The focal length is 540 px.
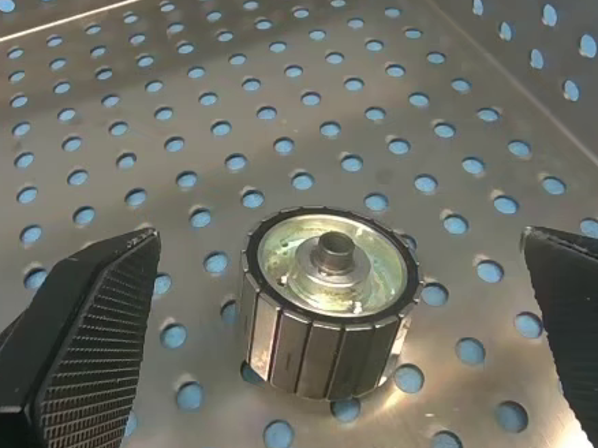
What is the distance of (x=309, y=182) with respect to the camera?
0.581 feet

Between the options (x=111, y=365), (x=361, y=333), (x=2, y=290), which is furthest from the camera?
(x=2, y=290)

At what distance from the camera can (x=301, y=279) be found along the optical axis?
0.126m

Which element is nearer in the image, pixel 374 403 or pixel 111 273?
pixel 111 273

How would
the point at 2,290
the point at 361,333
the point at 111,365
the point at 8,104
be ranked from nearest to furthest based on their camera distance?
the point at 111,365
the point at 361,333
the point at 2,290
the point at 8,104

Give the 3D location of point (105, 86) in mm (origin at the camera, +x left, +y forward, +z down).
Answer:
(75, 202, -53)

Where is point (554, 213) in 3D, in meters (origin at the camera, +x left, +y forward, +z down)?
(-0.079, 0.169, -0.003)

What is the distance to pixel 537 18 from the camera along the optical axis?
18.0cm

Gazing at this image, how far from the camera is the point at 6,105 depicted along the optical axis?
0.198 meters

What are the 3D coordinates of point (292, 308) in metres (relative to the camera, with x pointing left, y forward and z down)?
(0.002, 0.121, 0.018)

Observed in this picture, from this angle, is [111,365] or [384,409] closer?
[111,365]

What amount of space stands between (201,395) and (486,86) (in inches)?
5.75

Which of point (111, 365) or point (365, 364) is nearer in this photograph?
point (111, 365)

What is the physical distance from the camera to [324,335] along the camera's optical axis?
119 millimetres

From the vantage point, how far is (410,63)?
0.206 meters

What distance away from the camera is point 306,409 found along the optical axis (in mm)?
139

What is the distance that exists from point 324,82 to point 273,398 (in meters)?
0.116

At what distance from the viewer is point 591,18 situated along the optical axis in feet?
0.533

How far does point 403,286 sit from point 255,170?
7.4 centimetres

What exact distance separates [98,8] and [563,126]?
19.3cm

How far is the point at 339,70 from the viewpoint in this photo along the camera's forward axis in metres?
0.205

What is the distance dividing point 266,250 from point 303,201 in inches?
1.73

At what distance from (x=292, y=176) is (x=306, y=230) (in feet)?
0.149
